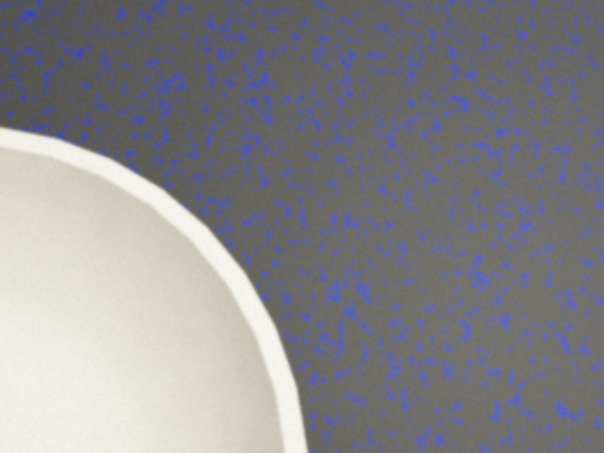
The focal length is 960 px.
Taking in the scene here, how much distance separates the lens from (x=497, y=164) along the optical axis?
19.2 cm

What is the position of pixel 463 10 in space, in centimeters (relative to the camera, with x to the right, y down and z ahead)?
(3.5, -4.7, 20.5)

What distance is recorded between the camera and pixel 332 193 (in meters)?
0.187

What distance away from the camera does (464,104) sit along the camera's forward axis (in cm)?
19.7

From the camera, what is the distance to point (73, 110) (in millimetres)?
188

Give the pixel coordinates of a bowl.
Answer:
[10, 359]

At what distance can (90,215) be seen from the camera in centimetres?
15.8

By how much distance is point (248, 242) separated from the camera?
0.182 meters

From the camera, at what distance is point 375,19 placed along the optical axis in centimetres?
20.2

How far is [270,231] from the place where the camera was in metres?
0.183
